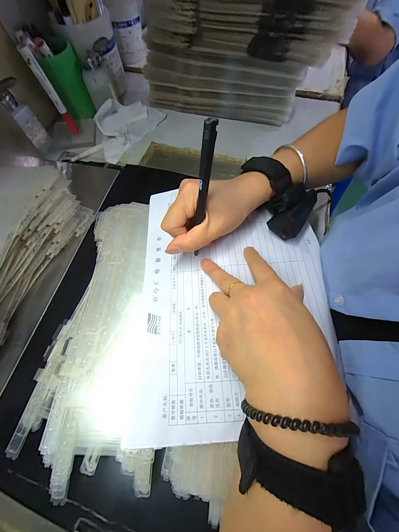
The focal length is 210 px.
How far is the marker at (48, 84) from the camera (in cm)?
40.7
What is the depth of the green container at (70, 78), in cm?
45.5
